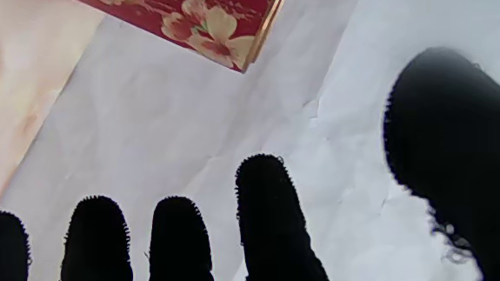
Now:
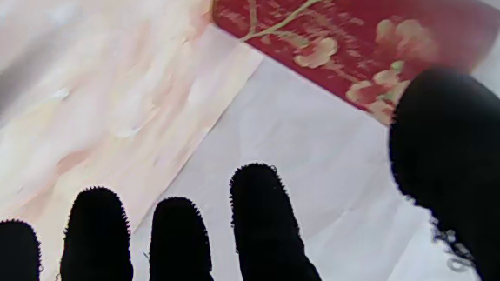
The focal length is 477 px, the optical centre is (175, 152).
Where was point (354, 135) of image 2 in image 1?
[212, 78]
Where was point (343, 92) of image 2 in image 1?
[158, 29]
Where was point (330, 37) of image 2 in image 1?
out of view
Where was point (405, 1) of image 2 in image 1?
out of view
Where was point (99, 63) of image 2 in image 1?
out of view
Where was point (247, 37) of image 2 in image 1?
out of view
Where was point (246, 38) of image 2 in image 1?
out of view
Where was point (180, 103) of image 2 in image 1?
out of view
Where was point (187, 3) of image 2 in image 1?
out of view
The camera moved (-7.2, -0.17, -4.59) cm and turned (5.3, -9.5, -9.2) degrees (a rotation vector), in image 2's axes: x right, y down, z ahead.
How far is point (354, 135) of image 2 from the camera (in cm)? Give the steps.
Same point in image 1: (212, 78)
Lens distortion: small
Corrected for the turn = (212, 78) rotated by (-5.3, 9.5, 9.2) degrees = (300, 135)
Shift in x = 300 − 354 = -54 px
Pixels from centre = 300 − 175 = 125 px
Depth = (focal length × move right − pixels from centre × move ahead) ÷ shift = (477 × (-7.2) − 125 × (-4.59)) ÷ (-54) = (-3434.4 − (-573.75)) ÷ (-54) = -2860.65 ÷ (-54) = 53.0 cm
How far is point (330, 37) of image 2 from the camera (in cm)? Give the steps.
Same point in image 1: out of view, so can't triangulate
Depth by eye ≈ 31.2 cm
